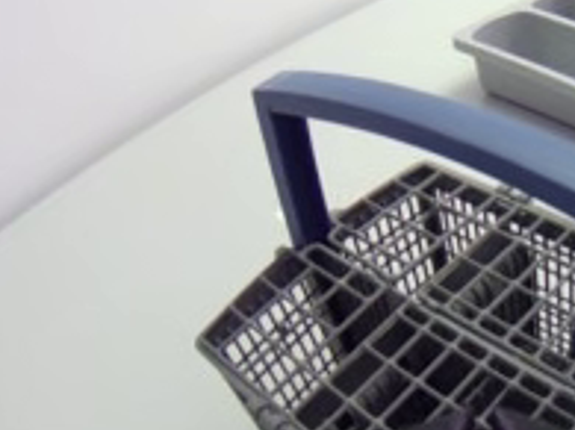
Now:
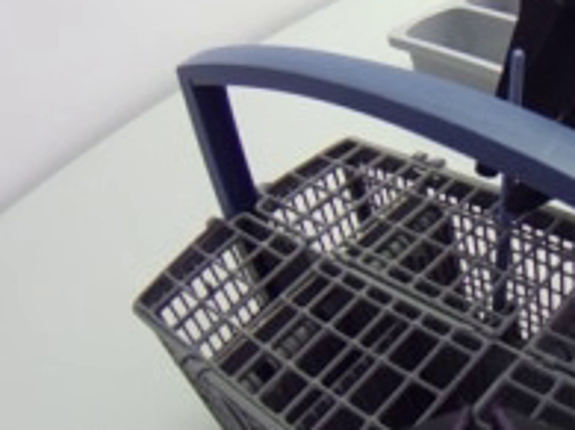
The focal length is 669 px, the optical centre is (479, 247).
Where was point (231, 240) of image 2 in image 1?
[303, 274]
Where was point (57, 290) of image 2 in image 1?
[99, 291]
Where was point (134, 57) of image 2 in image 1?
[179, 45]
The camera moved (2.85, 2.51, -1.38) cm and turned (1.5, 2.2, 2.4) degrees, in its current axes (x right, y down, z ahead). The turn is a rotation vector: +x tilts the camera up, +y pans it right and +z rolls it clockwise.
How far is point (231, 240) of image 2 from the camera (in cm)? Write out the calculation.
In image 1: (303, 274)
Lens distortion: too large to triangulate
Depth by eye: about 29.2 cm
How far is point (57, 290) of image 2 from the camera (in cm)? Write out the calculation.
In image 1: (99, 291)
Lens distortion: too large to triangulate
Depth by eye: about 47.1 cm
